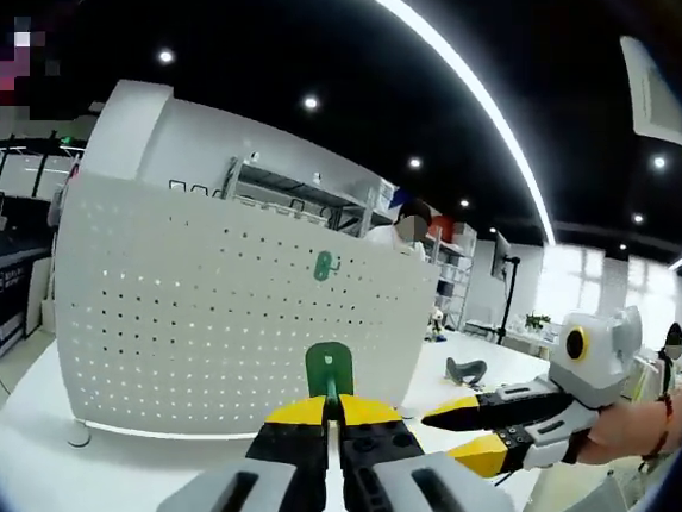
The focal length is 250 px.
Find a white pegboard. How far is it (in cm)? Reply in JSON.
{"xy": [202, 320], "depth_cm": 30.2}
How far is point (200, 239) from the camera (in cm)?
28.6
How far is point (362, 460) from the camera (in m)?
0.056
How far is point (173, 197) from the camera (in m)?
0.257
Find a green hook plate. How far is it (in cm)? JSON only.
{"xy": [329, 370], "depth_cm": 12.6}
